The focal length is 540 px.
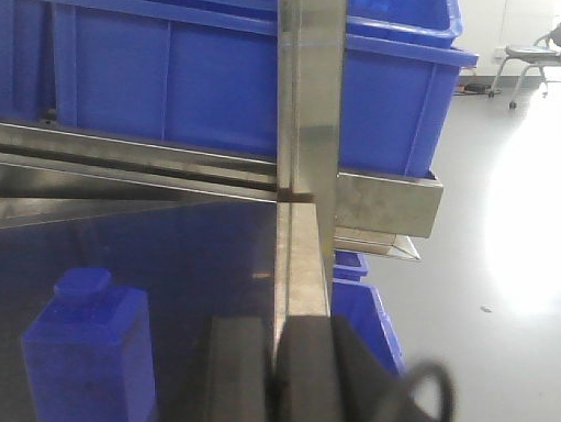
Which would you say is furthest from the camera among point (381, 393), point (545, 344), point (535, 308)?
point (535, 308)

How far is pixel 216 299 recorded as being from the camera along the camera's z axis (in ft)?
1.27

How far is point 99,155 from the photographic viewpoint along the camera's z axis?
0.61 metres

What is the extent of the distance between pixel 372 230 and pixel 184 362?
0.36 metres

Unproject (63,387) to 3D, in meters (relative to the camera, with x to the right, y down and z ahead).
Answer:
(-0.100, 0.081, 0.249)

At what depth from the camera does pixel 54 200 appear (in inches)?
22.73

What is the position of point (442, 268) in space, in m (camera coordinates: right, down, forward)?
(0.567, 0.201, 1.890)

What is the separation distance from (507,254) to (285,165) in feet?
5.43

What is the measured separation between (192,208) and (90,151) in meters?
0.15

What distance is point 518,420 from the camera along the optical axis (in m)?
1.25

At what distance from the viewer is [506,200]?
2.46m

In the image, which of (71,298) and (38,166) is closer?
(71,298)

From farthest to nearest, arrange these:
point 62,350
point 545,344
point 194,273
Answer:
point 545,344, point 194,273, point 62,350

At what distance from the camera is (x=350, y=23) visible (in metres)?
0.57

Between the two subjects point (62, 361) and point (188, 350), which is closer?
point (62, 361)

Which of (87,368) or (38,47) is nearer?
(87,368)

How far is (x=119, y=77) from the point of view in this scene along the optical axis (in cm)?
60.0

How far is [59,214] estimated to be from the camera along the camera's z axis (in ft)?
1.76

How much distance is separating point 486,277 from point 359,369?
1875 mm

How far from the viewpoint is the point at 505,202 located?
2432mm

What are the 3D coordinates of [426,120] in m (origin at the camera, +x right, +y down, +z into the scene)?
(0.166, -0.104, 0.616)

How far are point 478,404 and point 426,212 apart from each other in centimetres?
85.1

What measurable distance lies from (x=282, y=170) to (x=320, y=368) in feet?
1.57
